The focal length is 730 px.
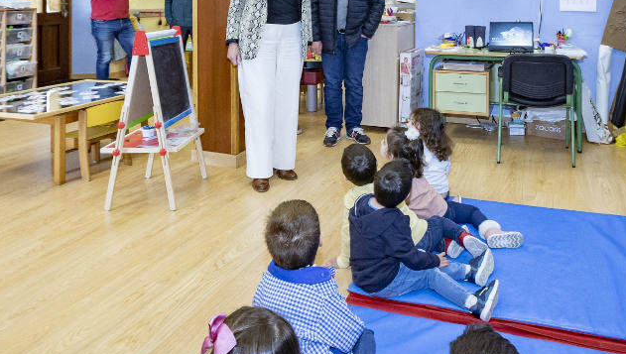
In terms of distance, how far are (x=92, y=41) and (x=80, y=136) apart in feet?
16.4

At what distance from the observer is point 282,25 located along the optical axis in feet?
14.9

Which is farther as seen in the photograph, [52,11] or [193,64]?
[52,11]

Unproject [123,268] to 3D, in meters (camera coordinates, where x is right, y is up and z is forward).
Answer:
(-0.87, -0.42, 3.34)

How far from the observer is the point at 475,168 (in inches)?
207

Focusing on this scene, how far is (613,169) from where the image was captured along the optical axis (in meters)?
5.22

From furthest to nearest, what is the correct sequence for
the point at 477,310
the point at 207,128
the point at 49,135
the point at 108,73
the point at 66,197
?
the point at 108,73 > the point at 49,135 > the point at 207,128 > the point at 66,197 > the point at 477,310

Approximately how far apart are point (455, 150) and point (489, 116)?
3.08 ft

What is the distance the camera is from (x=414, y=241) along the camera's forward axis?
2948 millimetres

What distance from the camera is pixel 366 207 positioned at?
9.33 feet

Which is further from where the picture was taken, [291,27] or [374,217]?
[291,27]

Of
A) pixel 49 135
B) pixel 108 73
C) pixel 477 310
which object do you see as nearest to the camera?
pixel 477 310

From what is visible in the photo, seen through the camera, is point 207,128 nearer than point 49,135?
Yes

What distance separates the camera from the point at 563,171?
516 centimetres

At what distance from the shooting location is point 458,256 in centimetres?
334

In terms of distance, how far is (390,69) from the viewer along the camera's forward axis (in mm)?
6491

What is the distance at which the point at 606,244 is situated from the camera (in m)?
3.50

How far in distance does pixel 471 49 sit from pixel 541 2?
0.76 meters

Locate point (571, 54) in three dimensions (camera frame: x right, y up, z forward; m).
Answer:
(2.07, 0.99, 5.86)

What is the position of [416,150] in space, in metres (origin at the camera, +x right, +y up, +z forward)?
(0.49, 0.13, 3.47)

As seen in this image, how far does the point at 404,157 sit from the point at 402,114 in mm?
3111

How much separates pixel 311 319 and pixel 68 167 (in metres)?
3.55

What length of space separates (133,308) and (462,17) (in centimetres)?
466
